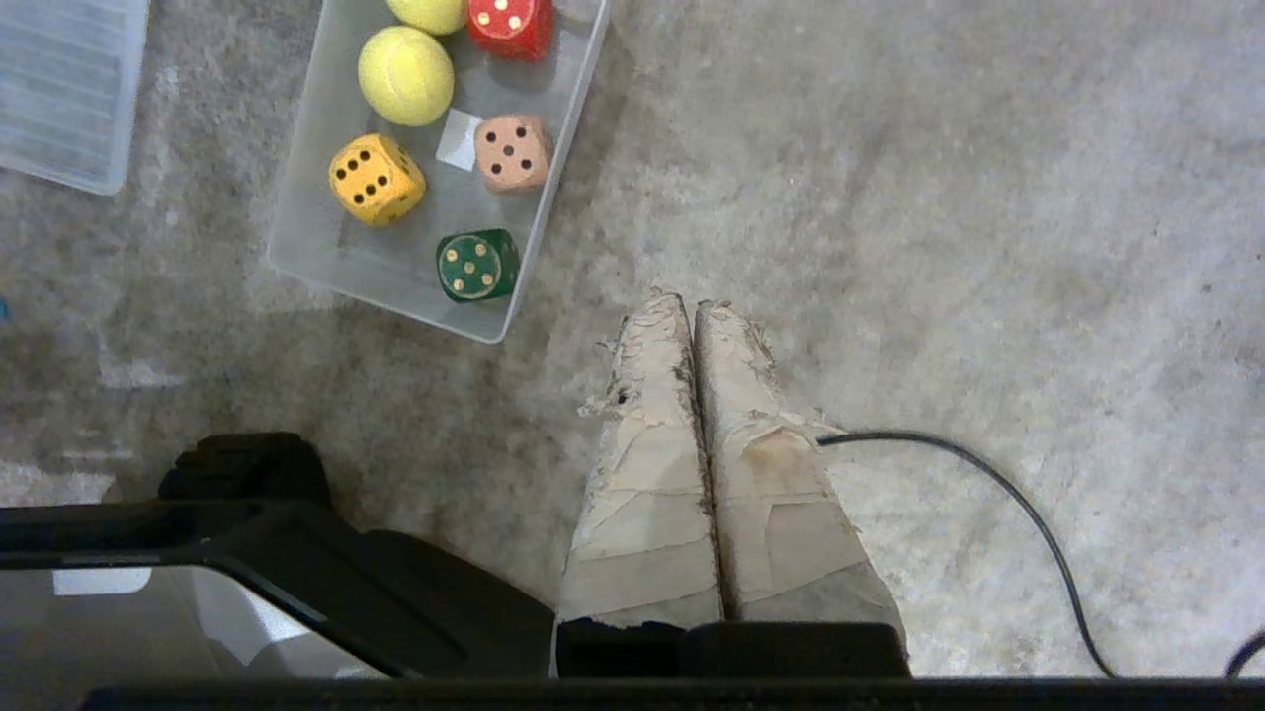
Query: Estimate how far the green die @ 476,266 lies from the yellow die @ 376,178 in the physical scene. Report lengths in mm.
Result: Roughly 95 mm.
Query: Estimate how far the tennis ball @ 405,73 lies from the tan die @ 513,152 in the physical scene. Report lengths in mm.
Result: Roughly 90 mm.
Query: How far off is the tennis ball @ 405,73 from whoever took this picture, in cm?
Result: Roughly 44.1 cm.
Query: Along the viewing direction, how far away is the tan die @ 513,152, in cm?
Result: Roughly 45.7 cm.
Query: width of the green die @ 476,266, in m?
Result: Roughly 0.060 m.
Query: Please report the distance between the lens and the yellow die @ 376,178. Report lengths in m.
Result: Roughly 0.458 m.
